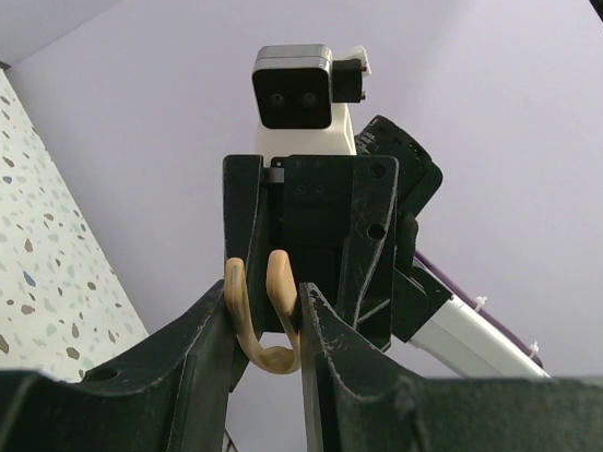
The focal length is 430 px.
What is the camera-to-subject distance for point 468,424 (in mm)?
32

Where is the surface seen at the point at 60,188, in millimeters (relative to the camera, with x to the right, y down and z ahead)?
(-387, -60, 669)

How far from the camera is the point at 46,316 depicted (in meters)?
0.48

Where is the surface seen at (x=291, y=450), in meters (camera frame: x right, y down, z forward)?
(-0.019, 0.397, 0.751)

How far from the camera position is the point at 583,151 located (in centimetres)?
72.2

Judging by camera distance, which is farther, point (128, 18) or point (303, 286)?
point (128, 18)

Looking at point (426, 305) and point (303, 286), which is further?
point (426, 305)

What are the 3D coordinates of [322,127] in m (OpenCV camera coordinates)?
(0.012, -0.057, 0.247)

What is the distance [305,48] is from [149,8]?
666 millimetres

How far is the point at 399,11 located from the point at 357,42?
3.54 inches

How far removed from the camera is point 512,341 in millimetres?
425

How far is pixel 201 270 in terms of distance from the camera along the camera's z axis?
2.423ft

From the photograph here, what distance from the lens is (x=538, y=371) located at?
1.345 feet

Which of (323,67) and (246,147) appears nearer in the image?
(323,67)

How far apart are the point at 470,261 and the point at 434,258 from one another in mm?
61

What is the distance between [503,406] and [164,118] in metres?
0.79

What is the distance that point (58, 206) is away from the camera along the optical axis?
0.63m

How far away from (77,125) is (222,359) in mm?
774

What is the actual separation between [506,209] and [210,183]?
50.9 cm

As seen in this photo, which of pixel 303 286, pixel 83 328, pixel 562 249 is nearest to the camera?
pixel 303 286

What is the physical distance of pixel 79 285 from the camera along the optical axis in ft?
1.89

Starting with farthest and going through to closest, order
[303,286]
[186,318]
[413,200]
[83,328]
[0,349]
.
[83,328], [0,349], [413,200], [303,286], [186,318]

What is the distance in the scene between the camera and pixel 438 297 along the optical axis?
34.7 centimetres
